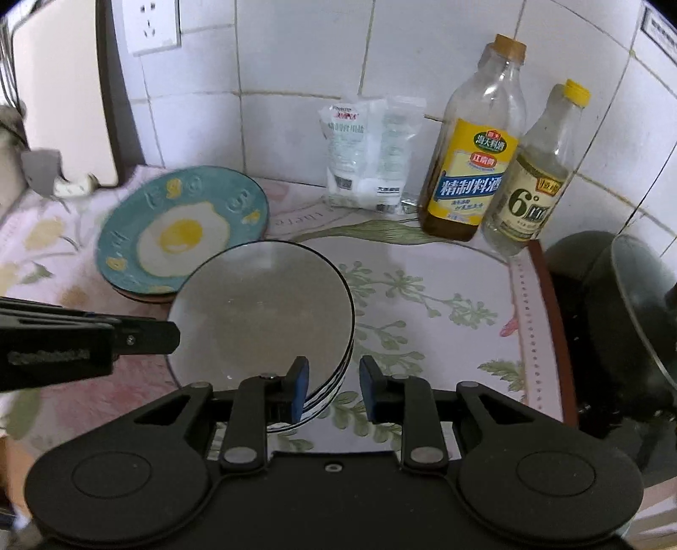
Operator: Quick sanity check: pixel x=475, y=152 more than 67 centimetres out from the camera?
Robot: No.
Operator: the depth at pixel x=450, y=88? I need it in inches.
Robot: About 11.3 inches.
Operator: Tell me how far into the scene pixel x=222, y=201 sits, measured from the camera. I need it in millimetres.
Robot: About 359 millimetres.
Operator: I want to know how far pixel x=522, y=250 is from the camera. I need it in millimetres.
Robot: About 399 millimetres.
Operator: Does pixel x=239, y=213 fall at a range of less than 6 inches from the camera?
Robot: No.
